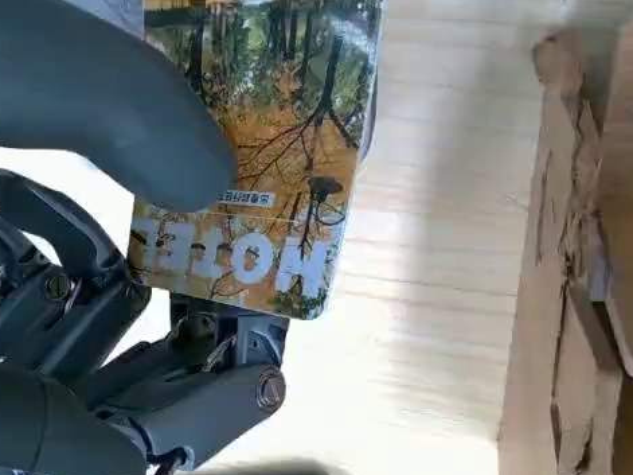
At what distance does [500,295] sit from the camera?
0.188 meters

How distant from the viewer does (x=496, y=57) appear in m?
0.148

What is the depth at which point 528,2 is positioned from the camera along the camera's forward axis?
5.49 inches

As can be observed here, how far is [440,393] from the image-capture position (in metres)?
0.220

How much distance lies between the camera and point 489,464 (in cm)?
23.5

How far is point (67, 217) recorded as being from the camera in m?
0.139

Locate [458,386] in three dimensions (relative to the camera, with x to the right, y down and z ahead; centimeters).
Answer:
(5.0, 5.4, 21.6)

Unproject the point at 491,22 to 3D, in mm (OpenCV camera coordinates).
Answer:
(39, -50, 143)

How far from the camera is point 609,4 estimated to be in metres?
0.137

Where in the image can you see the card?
(269, 109)

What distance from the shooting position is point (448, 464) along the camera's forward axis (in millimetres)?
241
